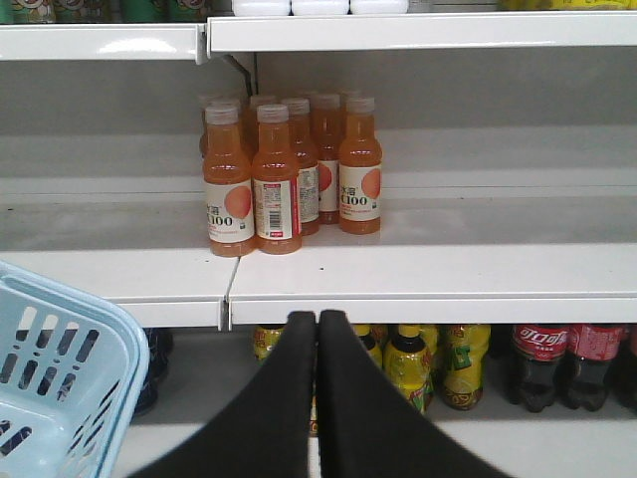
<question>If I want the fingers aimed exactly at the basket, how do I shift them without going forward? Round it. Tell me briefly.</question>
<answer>Go 18 cm to the left and 16 cm down.</answer>
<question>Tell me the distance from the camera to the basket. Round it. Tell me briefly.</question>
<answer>Looks like 38 cm.</answer>
